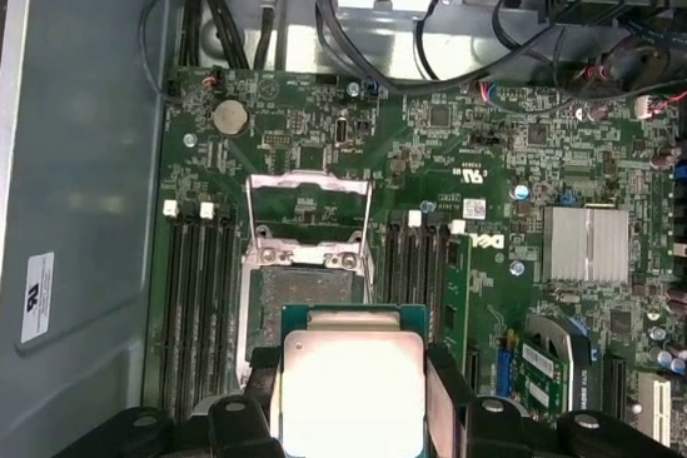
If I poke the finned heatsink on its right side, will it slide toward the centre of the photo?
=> yes
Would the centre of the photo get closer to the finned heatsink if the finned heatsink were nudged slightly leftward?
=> yes
